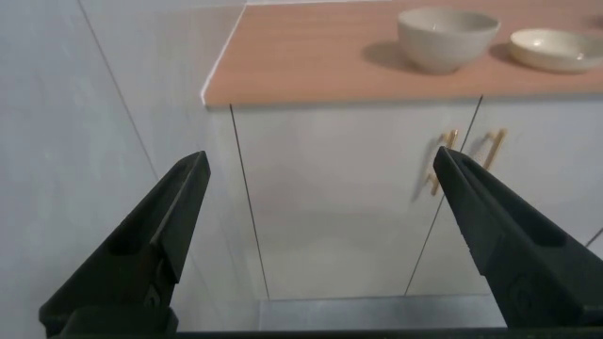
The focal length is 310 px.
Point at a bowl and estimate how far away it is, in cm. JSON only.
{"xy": [445, 34], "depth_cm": 41.5}
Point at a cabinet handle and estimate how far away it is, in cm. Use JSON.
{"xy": [448, 137], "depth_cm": 52.1}
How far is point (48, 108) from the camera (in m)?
0.176
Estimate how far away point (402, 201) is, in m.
0.628
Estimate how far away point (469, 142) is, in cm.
52.9
